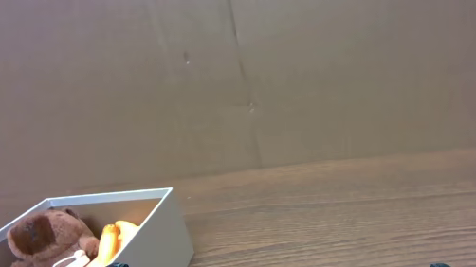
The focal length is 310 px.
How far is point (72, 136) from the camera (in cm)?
65.4
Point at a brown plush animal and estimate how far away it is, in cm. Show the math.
Location: (45, 237)
Edge pixels: (34, 214), (55, 261)
Apparent size = √((55 - 34)² + (261 - 214)²) = 51 px
True size ≈ 6.1 cm
Depth = focal length · true size / apparent size = 310 · 6.1 / 51 = 37.1 cm
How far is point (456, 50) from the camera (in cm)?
52.4
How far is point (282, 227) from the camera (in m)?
0.444
